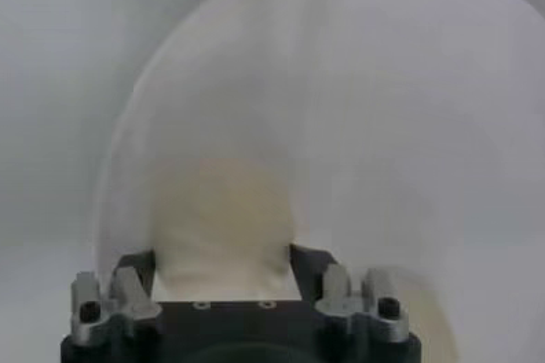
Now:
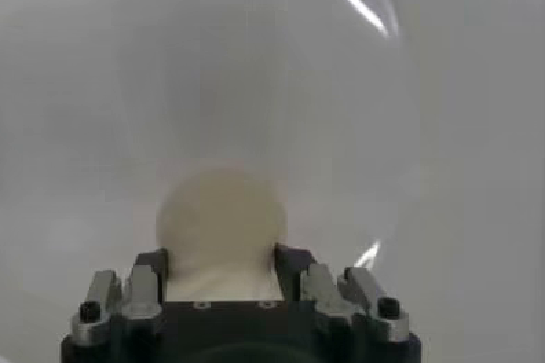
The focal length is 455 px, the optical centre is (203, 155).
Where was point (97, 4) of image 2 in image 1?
[295, 110]
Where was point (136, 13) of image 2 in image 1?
[332, 117]
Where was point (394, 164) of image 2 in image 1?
out of view
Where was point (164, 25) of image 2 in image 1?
[358, 129]
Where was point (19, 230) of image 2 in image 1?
hidden
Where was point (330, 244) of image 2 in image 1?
[521, 361]
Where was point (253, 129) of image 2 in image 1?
[443, 236]
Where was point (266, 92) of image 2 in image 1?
[457, 197]
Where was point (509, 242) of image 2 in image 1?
out of view
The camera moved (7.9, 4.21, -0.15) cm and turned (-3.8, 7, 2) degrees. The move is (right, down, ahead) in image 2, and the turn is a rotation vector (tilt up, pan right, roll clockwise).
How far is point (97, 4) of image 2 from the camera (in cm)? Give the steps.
Same point in image 1: (295, 110)
Lens distortion: small
Corrected for the turn = (295, 110) rotated by (3.8, -7, -2) degrees = (237, 78)
Shift in x = 237 - 97 = 140 px
Pixels from centre = 237 - 203 = 34 px
Depth = (focal length × move right - pixels from centre × move ahead) / shift = (455 × 7.9 - 34 × (-0.15)) / 140 = (3594.5 - (-5.1)) / 140 = 3599.6 / 140 = 25.7 cm
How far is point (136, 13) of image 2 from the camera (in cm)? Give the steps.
Same point in image 1: (332, 117)
Lens distortion: small
Corrected for the turn = (332, 117) rotated by (3.8, -7, -2) degrees = (273, 84)
Shift in x = 273 - 136 = 137 px
Pixels from centre = 273 - 203 = 70 px
Depth = (focal length × move right - pixels from centre × move ahead) / shift = (455 × 7.9 - 70 × (-0.15)) / 137 = (3594.5 - (-10.5)) / 137 = 3605 / 137 = 26.3 cm
